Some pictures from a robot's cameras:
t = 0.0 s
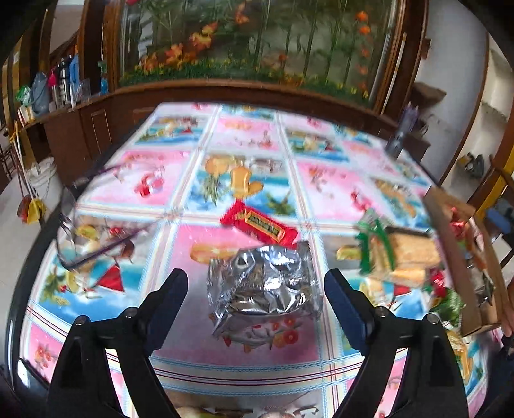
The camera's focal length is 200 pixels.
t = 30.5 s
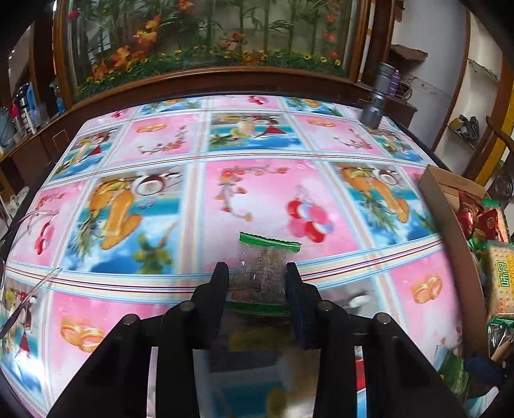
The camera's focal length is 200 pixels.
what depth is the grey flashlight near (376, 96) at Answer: 292 millimeters
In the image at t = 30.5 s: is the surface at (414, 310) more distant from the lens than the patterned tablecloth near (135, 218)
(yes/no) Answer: no
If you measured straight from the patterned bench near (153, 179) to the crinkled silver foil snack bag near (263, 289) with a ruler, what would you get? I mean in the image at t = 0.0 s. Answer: 197 millimeters
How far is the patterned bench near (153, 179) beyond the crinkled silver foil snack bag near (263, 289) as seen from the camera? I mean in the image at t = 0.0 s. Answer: 99 millimeters
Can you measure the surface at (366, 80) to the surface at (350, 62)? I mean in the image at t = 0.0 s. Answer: 179 millimeters
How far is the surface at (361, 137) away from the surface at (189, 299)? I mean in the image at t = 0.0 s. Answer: 570 millimeters
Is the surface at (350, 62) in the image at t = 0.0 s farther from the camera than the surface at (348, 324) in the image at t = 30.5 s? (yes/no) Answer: yes
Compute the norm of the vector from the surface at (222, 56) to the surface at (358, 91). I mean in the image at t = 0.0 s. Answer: 939 millimeters
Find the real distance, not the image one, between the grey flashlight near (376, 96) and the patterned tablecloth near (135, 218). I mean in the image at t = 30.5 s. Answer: 452 millimeters
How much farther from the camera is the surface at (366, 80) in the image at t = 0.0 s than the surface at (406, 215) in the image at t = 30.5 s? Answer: 821 millimeters
